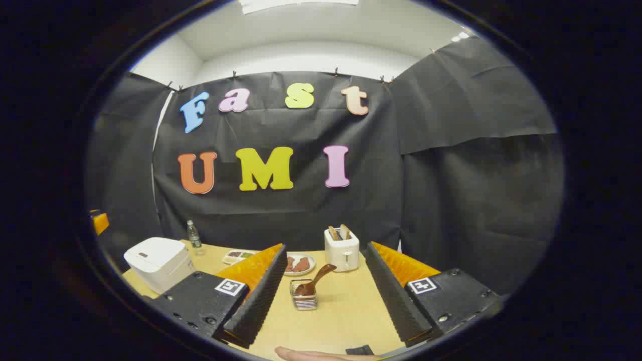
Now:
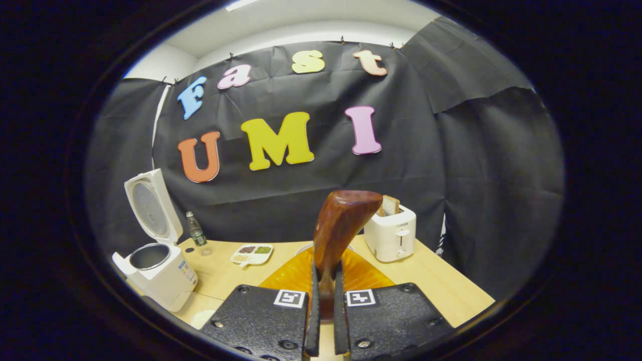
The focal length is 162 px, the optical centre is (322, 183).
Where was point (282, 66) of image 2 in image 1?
[277, 98]
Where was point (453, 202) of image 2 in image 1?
[407, 231]
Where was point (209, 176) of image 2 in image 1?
[204, 189]
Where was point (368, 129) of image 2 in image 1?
[341, 166]
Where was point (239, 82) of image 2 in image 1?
[238, 108]
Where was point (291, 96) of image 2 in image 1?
[280, 130]
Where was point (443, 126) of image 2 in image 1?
[408, 166]
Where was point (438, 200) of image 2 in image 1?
[394, 228]
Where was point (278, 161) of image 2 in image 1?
[263, 186]
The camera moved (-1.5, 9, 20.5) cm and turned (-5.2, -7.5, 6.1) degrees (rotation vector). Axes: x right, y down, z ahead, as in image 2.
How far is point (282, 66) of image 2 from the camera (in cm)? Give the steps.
In image 1: (277, 98)
Lens distortion: too large to triangulate
Depth by eye: about 71.5 cm
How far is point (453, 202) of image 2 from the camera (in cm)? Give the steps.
In image 1: (407, 231)
Lens distortion: too large to triangulate
Depth by eye: about 69.5 cm
